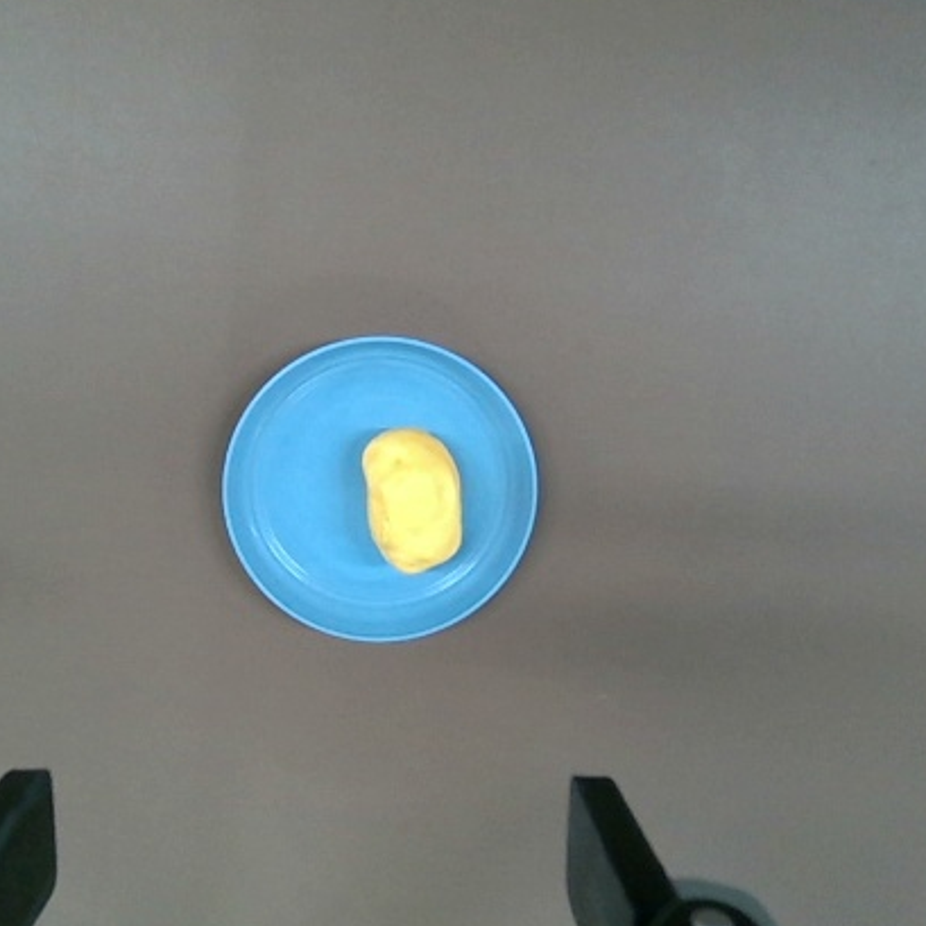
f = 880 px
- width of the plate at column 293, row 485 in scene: 20.0 cm
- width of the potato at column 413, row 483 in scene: 5.7 cm
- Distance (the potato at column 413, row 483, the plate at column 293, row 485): 8.4 cm
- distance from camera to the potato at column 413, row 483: 53.5 cm
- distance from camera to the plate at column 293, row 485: 57.0 cm
